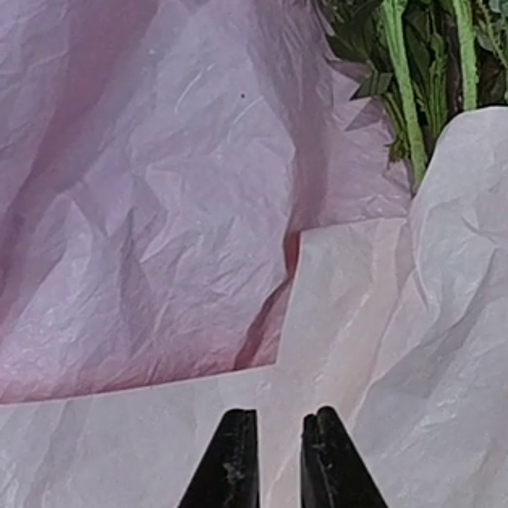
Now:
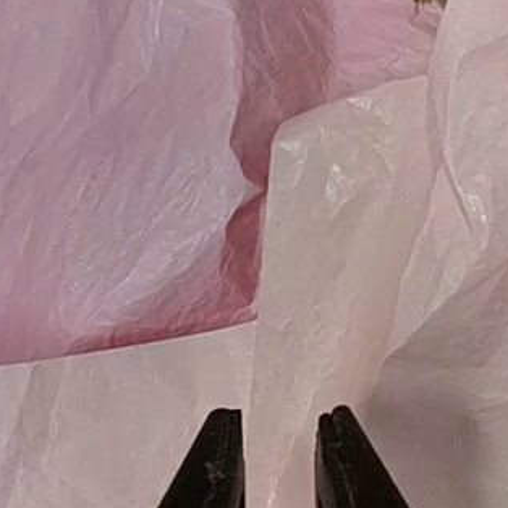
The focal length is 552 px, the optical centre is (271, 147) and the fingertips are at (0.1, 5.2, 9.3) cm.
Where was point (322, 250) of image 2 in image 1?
[324, 322]
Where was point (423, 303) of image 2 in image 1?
[396, 351]
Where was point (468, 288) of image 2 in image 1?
[424, 344]
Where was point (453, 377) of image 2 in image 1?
[409, 402]
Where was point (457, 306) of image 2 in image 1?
[416, 355]
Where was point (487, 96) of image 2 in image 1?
[443, 233]
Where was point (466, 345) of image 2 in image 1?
[418, 382]
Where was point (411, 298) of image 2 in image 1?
[389, 348]
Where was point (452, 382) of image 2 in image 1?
[408, 405]
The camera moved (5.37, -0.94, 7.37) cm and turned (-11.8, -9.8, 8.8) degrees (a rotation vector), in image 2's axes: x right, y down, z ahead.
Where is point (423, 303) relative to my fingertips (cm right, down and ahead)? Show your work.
Same point in image 1: (396, 351)
Lens distortion: too large to triangulate
Depth ≈ 12.1 cm
Right of the camera ≈ 3.5 cm
Down from the camera ≈ 3.6 cm
From the fingertips = (right, down, depth) - fingertips = (3.5, 3.6, 12.1) - (0.1, 5.2, 9.3) = (3.4, -1.6, 2.8) cm
Between the fingers? no
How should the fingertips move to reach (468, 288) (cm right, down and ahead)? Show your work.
Same point in image 1: (424, 344)
Lens distortion: too large to triangulate
Depth ≈ 11.9 cm
Right of the camera ≈ 4.6 cm
Down from the camera ≈ 3.3 cm
From the fingertips = (right, down, depth) - fingertips = (4.6, 3.3, 11.9) - (0.1, 5.2, 9.3) = (4.5, -1.9, 2.6) cm
Between the fingers? no
